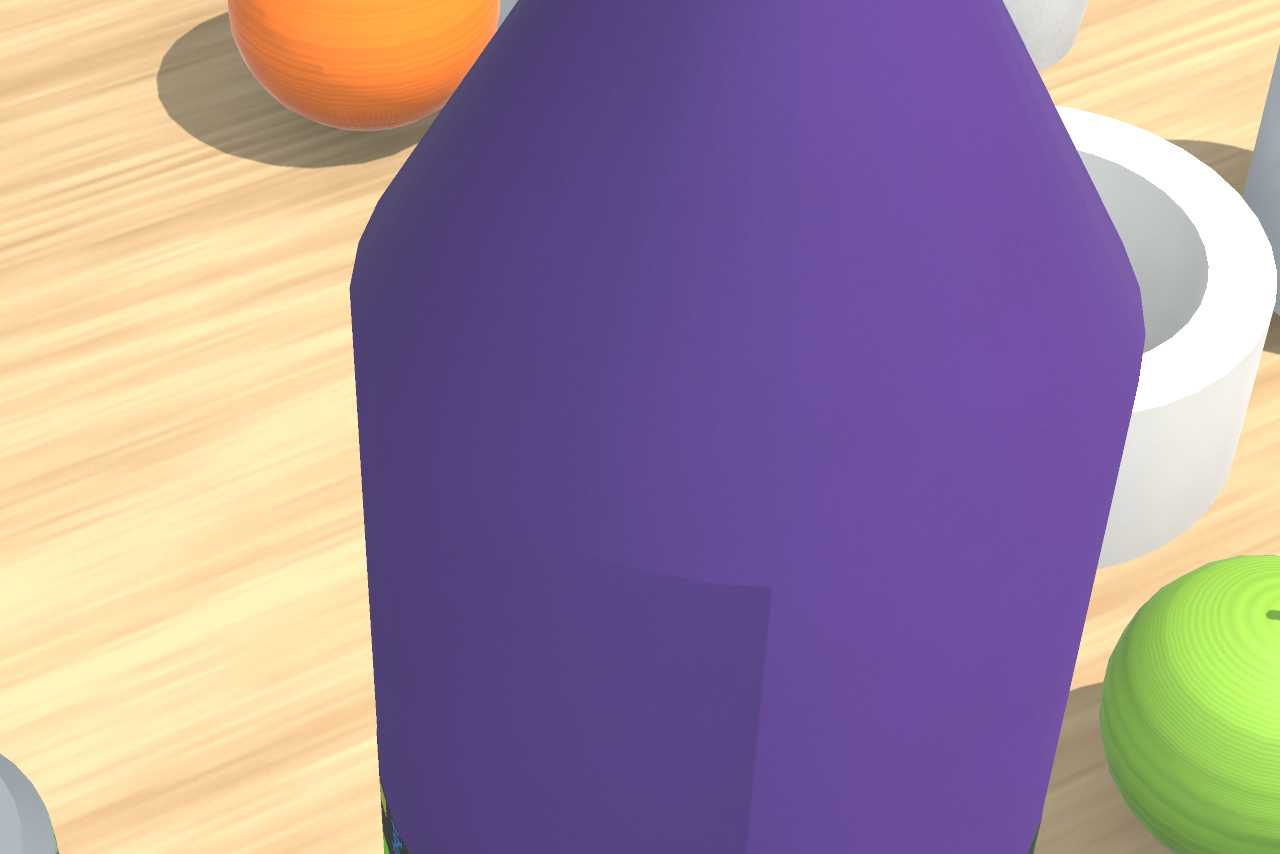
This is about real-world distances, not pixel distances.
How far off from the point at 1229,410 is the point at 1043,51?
164 mm

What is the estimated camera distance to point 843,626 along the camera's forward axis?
0.887ft

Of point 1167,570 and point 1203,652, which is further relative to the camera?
point 1167,570

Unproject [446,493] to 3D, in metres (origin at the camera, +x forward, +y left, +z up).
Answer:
(0.275, 0.020, -0.007)

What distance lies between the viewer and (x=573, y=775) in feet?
0.960

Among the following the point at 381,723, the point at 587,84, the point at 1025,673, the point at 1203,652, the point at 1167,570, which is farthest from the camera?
the point at 1167,570

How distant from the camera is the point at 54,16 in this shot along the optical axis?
71.4 centimetres

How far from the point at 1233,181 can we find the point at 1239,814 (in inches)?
9.27

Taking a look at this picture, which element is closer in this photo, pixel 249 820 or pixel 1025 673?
pixel 1025 673

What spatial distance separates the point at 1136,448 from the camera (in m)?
0.558

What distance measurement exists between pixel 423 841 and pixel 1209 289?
0.303 m

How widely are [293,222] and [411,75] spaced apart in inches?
1.84

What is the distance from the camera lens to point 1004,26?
0.267m

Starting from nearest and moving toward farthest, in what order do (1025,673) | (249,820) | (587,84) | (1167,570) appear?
1. (587,84)
2. (1025,673)
3. (249,820)
4. (1167,570)

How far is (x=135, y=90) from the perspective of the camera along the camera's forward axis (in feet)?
2.272

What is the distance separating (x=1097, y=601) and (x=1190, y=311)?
72 millimetres

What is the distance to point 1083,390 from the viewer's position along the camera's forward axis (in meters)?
0.276

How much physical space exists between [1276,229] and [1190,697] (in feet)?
0.557

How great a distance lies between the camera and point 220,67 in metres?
0.701

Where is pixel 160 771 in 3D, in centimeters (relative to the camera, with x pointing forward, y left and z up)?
(53.6, 9.7, -6.9)

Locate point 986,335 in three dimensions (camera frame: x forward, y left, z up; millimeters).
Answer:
(265, -34, 9)

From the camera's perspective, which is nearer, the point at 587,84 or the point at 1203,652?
the point at 587,84

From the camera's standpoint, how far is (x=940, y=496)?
10.47 inches
